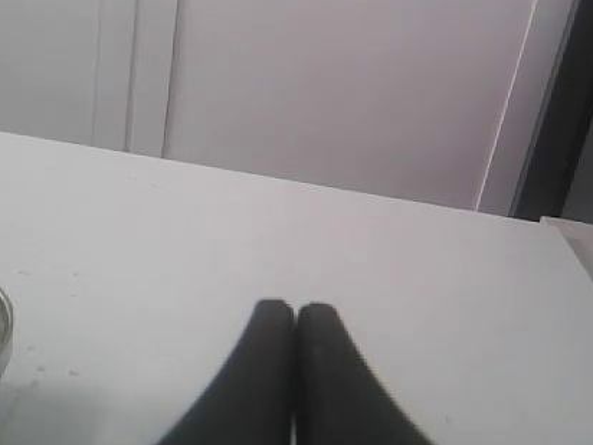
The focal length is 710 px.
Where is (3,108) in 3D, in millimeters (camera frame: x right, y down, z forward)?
(-444, -173, 1073)

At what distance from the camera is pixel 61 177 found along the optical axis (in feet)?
2.219

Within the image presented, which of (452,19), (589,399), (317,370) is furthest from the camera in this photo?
(452,19)

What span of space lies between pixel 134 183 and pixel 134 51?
405 millimetres

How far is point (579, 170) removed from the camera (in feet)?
3.690

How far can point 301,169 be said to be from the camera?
44.25 inches

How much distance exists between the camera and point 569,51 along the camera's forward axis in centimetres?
103.3

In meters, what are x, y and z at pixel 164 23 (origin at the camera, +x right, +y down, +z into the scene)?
(-0.191, -0.288, 1.012)

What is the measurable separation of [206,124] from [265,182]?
14.29 inches

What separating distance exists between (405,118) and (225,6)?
321mm

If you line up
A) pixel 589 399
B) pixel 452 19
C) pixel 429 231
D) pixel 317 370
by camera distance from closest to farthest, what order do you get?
pixel 317 370
pixel 589 399
pixel 429 231
pixel 452 19

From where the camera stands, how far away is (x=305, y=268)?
60.3 cm

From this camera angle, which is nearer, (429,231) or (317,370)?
(317,370)

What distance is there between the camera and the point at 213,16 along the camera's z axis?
1.009m

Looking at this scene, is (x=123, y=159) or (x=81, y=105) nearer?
(x=123, y=159)

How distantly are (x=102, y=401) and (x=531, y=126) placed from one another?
0.852 m

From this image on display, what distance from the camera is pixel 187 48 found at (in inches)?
40.53

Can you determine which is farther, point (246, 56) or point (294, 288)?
point (246, 56)

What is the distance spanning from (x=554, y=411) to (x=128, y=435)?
274 mm

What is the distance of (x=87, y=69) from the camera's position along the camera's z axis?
1.044m

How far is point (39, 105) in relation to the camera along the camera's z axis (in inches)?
42.12

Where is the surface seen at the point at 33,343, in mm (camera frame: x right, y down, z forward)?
(-168, 77, 465)

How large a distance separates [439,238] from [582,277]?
0.133 metres
